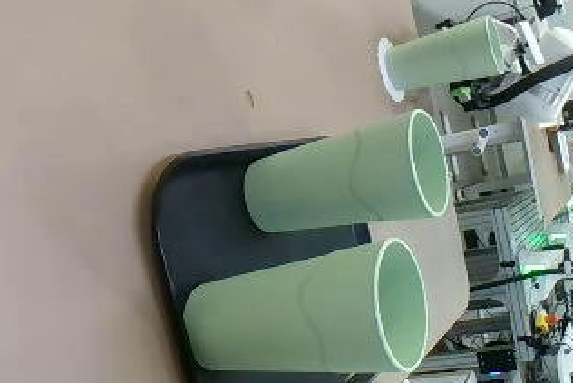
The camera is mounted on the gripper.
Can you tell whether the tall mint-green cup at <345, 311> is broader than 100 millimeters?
No.
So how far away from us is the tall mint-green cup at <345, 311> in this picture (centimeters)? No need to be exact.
Depth: 39 centimeters.
